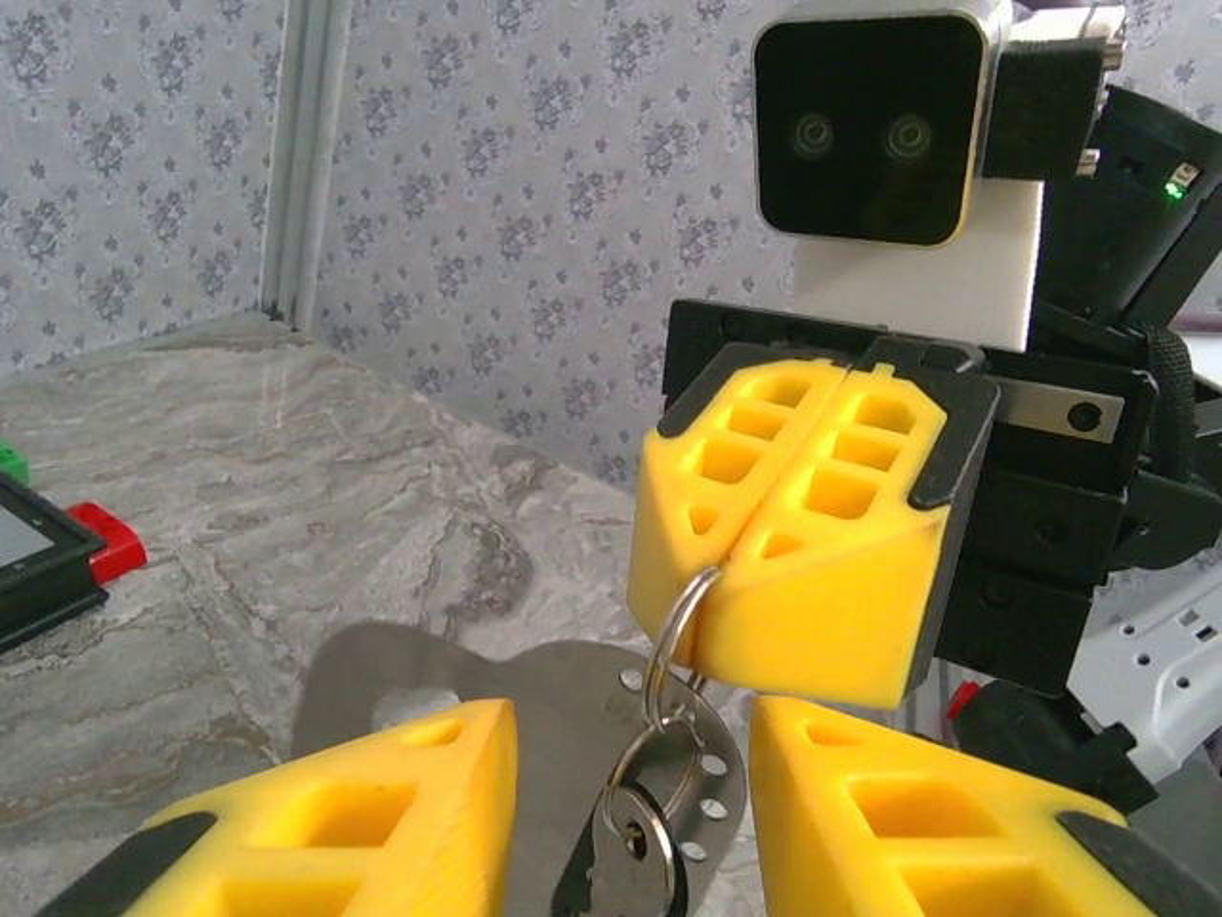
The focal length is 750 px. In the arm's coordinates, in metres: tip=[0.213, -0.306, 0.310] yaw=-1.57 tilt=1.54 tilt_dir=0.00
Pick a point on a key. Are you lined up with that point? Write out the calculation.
Key: at (634, 841)
Going straight down, the gripper lands: below the picture
Error right in the picture ~ 0.007 m
Error up in the picture ~ 0.002 m
Picture right, in the arm's axes = (cos(yaw), sin(yaw)) = (cos(-1.57), sin(-1.57)) = (0.001, -1.000)
Picture up, in the arm's axes = (-sin(yaw), cos(yaw)) = (1.000, 0.001)
Move = error right * picture right + error up * picture up = 0.007 * (0.001, -1.000) + 0.002 * (1.000, 0.001) = (0.002, -0.007) m
Target = tip + move = (0.213, -0.306) + (0.002, -0.007) = (0.215, -0.313) m
Length of the move = sqrt(0.002**2 + (-0.007)**2) = 0.007 m
Lined up (within 0.02 m)? 0.007 < 0.02, so yes
